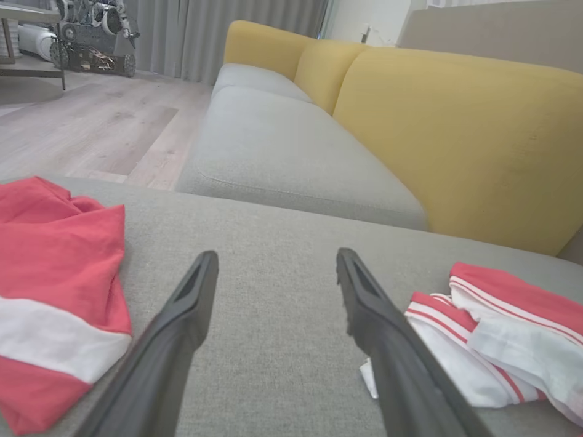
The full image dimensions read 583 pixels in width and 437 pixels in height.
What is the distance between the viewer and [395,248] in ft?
1.360

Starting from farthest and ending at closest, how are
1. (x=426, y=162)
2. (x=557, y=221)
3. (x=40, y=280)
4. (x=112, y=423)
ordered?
1. (x=426, y=162)
2. (x=557, y=221)
3. (x=40, y=280)
4. (x=112, y=423)

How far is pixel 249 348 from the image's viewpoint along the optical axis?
22.0cm

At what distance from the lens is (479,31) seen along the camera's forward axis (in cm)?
115.4

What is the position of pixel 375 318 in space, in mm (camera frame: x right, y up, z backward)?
(21, -25, -75)

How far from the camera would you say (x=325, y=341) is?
0.243 meters

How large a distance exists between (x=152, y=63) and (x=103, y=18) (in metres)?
0.658

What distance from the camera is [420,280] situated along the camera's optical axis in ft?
1.153

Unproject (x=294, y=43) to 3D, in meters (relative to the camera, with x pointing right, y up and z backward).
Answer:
(0.025, 1.448, -2.539)

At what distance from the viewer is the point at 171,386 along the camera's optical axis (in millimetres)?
63

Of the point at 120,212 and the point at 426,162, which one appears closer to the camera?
the point at 120,212

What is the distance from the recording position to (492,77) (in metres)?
0.686

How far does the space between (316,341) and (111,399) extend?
0.206 m

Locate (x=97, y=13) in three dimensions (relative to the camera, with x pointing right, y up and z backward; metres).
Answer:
(-1.711, 1.817, -2.573)

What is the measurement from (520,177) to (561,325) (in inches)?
16.62

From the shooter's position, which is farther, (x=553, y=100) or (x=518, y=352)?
(x=553, y=100)

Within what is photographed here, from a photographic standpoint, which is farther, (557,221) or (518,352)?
(557,221)

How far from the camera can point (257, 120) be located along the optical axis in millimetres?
912

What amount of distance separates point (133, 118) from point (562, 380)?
6.777ft

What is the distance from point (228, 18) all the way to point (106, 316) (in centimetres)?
367.8

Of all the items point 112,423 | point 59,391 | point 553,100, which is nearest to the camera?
point 112,423

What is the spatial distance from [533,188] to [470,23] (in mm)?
939

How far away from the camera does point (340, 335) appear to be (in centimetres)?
25.1
